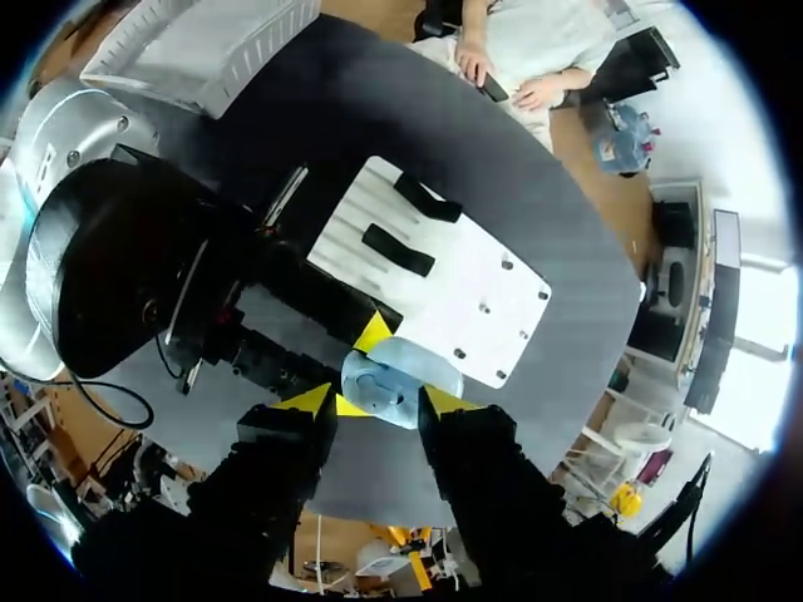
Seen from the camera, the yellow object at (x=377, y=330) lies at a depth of 11.5 centimetres.
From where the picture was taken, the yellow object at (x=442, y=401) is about 8.7 centimetres away.
